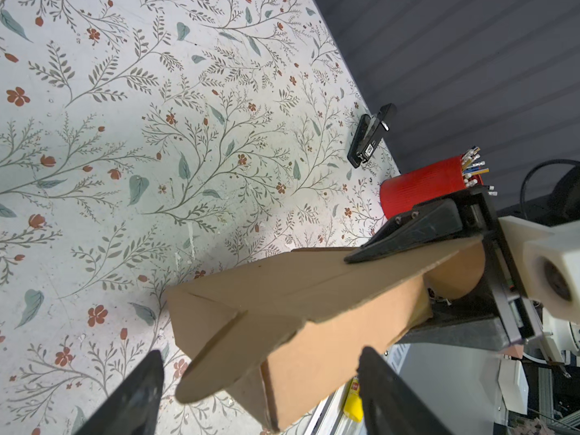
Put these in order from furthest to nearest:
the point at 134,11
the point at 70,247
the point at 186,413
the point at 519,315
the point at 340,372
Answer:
the point at 134,11
the point at 186,413
the point at 70,247
the point at 519,315
the point at 340,372

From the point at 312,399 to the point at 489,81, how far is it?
2.260ft

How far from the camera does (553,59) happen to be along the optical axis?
20.94 inches

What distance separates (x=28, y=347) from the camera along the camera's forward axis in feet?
0.646

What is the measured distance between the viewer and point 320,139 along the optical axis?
51.6 centimetres

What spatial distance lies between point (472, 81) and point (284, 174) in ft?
1.527

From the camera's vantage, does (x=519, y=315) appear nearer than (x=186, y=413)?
Yes

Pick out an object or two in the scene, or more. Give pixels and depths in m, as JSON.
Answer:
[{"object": "red cup", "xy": [420, 190], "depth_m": 0.558}]

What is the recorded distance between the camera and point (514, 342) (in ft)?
0.626

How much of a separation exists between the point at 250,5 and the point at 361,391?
0.545m

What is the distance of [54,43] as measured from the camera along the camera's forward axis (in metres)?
0.243

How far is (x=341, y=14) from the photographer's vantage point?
0.665 meters

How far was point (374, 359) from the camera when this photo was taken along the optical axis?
9.1 centimetres

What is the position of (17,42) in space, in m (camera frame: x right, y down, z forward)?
(-0.256, -0.154, 0.223)

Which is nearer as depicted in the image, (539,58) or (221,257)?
(221,257)

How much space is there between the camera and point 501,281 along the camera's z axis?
0.647 ft

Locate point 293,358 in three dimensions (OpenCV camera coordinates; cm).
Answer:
(0.1, 5.8, 12.3)

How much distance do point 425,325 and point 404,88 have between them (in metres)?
0.622
